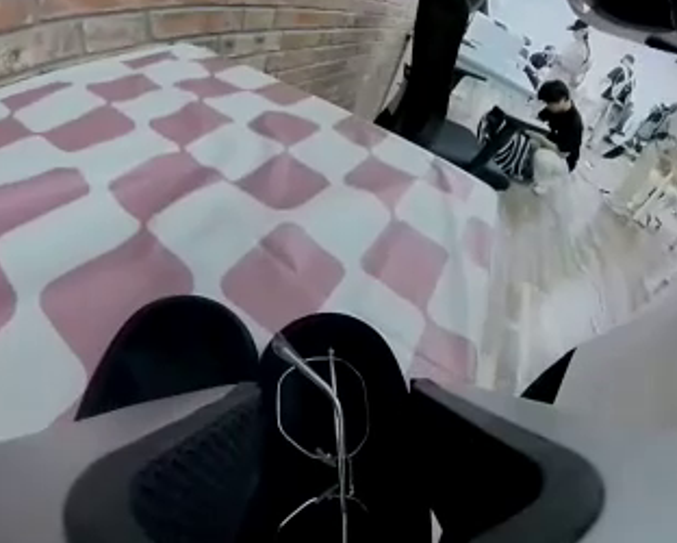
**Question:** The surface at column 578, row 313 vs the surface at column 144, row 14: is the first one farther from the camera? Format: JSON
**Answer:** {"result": true}

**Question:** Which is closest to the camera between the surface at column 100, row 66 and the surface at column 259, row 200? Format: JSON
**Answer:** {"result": "surface at column 259, row 200"}

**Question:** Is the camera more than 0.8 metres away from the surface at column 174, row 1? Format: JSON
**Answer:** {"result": false}

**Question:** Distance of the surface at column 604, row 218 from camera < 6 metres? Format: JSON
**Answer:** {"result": true}

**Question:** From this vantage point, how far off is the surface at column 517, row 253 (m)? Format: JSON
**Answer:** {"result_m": 1.661}

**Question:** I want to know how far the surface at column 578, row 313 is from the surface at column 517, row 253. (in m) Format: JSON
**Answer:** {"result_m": 0.451}

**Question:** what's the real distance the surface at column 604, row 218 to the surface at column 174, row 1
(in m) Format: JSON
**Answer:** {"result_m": 3.264}

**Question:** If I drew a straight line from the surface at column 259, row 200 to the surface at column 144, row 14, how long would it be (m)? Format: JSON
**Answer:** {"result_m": 0.432}

